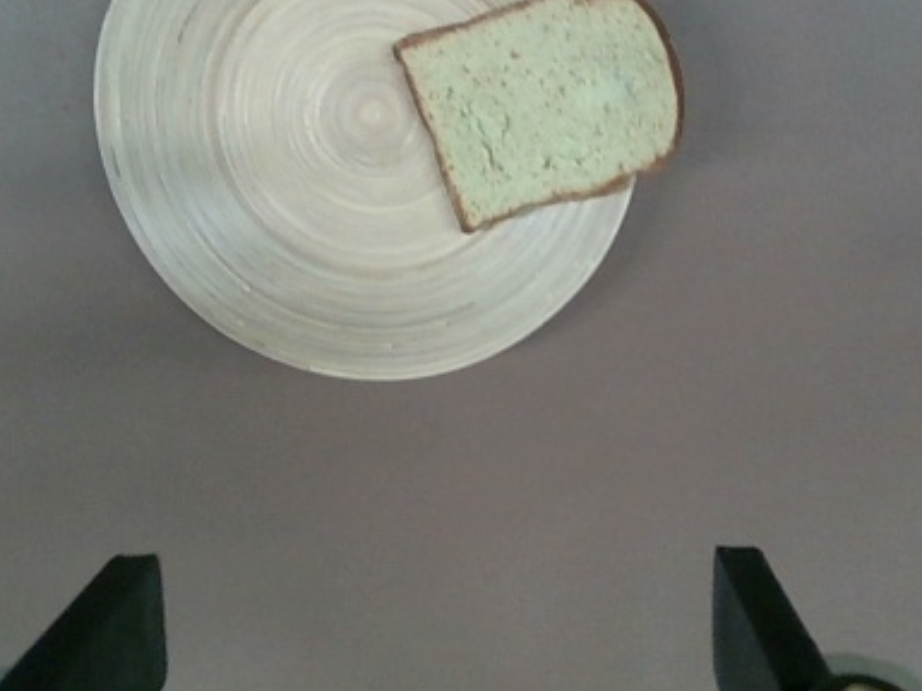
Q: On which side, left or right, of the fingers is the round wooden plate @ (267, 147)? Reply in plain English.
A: To bring the tool in line with the round wooden plate @ (267, 147), nudge it left.
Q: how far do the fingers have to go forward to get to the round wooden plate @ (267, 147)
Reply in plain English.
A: The gripper's remaining advance to be level with the round wooden plate @ (267, 147) is 39 cm.
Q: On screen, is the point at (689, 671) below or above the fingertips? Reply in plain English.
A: The point at (689, 671) appears below the fingertips in the shot.
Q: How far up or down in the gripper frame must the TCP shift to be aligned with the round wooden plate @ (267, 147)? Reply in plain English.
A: In the gripper frame, the round wooden plate @ (267, 147)'s up/down displacement from the approach line is 7 cm up.
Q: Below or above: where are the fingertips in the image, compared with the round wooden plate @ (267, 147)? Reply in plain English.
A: The fingertips appear below the round wooden plate @ (267, 147) in the image.
